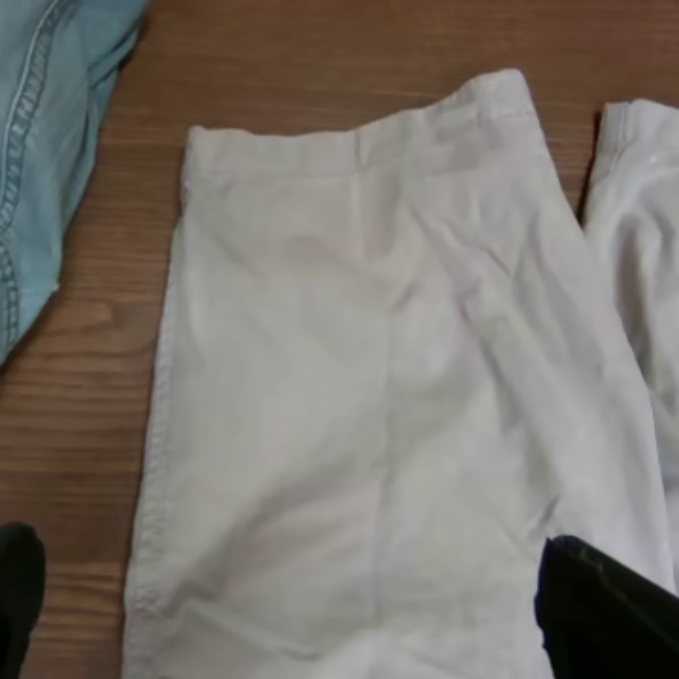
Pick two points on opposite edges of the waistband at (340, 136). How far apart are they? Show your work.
Physical span ≈ 20.5 cm
Edge pixels: (186, 165), (531, 101)
Span in the image = √((531 - 186)² + (165 - 101)²) = 351 px
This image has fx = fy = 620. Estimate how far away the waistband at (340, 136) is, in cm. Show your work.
Distance = focal length · physical span / span in the image = 620 · 20.5 / 351 = 36.2 cm
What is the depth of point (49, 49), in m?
0.284
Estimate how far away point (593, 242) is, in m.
0.345
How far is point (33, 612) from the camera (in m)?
0.094
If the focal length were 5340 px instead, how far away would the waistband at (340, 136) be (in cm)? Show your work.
Distance = focal length · physical span / span in the image = 5340 · 20.5 / 351 = 311.9 cm
